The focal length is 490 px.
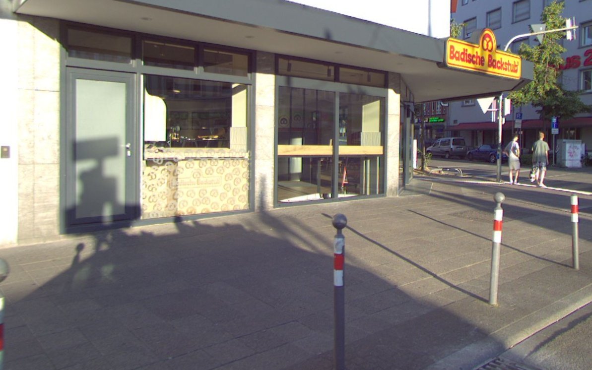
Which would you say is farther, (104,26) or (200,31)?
(200,31)

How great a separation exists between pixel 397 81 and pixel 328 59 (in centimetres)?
405

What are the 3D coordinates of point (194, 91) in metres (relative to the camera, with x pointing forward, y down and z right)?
(16.50, -3.05, -3.42)

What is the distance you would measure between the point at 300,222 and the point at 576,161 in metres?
27.7

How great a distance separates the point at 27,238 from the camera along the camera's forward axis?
6.28 metres

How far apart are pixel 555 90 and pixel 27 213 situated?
108 ft

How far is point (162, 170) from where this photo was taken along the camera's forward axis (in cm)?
772

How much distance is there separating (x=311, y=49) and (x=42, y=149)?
4.39 meters

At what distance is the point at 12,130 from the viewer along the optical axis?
6081mm

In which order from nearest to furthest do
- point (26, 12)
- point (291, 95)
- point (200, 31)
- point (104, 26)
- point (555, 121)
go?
1. point (26, 12)
2. point (104, 26)
3. point (200, 31)
4. point (291, 95)
5. point (555, 121)

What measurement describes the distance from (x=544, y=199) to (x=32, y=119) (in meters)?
10.9

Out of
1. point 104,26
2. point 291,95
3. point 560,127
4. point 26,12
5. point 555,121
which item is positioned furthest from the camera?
point 560,127

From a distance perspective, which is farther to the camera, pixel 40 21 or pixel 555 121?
pixel 555 121

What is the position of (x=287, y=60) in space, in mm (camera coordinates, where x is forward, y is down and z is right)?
(9626, -2375, -172)

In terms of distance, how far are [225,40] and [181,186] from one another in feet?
7.63

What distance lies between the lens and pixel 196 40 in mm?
7560

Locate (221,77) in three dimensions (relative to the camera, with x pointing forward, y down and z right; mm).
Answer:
(7862, -1667, -1207)

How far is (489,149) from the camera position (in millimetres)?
35509

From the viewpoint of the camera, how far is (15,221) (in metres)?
6.18

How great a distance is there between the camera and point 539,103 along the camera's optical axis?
32.6 m

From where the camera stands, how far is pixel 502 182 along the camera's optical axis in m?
16.9

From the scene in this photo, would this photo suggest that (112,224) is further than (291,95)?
No

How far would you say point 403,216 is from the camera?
27.8 feet
